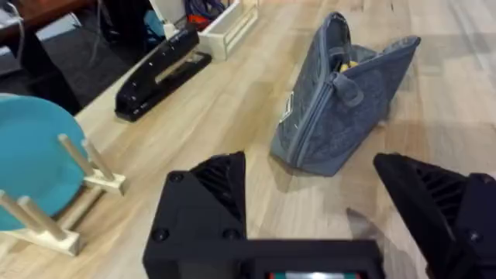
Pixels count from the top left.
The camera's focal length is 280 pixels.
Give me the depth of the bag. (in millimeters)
268
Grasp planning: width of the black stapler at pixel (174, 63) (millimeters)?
57
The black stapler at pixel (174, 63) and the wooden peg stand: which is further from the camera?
black stapler
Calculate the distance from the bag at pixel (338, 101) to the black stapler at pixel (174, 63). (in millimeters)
261
